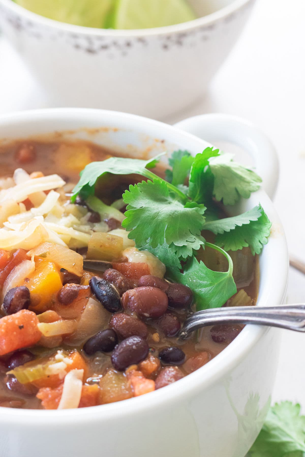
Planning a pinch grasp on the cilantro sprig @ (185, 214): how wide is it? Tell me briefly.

I'd put it at 4 centimeters.

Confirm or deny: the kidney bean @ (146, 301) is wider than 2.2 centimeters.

no

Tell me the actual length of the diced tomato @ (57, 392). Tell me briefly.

I'd say 2 centimeters.

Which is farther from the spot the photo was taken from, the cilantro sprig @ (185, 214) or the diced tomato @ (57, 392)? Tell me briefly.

The more distant is the cilantro sprig.

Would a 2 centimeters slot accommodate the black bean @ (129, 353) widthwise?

yes

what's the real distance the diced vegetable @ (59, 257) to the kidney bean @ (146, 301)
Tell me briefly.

Somewhere around 3 centimeters.

